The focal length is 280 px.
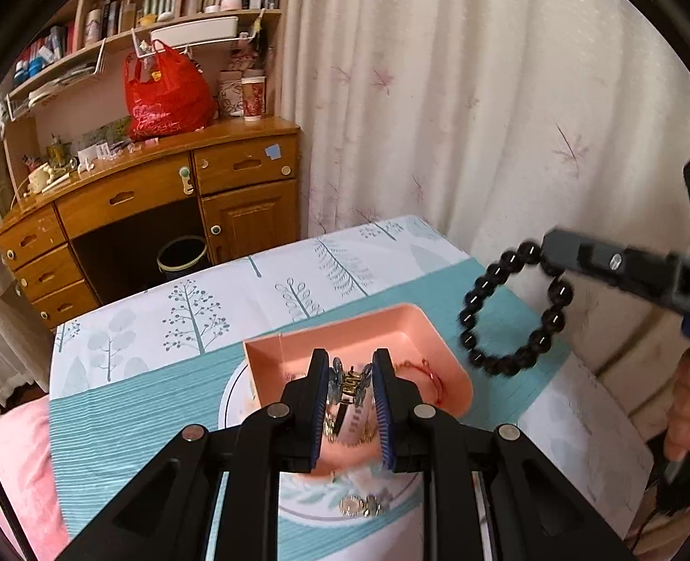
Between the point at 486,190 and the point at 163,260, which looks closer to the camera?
the point at 486,190

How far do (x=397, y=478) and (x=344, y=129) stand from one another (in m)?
0.649

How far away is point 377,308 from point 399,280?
6.4 cm

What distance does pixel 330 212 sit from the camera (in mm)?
785

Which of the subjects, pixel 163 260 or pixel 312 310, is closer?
pixel 312 310

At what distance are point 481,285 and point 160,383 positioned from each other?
301mm

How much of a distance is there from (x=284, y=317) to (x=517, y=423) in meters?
0.291

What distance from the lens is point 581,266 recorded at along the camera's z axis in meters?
0.095

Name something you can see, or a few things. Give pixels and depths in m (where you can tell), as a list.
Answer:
- tablecloth (134, 389): 0.218 m
- red cord bracelet (429, 372)
- pink tray (431, 339): 0.266 m
- red plastic bag (164, 96): 0.590 m

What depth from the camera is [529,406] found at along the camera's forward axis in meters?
0.244

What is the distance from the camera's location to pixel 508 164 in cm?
32.3

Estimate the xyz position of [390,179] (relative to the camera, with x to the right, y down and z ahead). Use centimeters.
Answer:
(10.4, -23.2, 61.0)

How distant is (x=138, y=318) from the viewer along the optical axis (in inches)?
11.22

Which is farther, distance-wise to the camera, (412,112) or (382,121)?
(382,121)

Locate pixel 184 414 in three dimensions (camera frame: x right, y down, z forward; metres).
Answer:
(-0.154, 0.127, 0.212)

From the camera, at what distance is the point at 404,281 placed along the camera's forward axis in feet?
1.251

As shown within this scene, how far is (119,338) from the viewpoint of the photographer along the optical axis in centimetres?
25.8

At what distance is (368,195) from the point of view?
0.669m
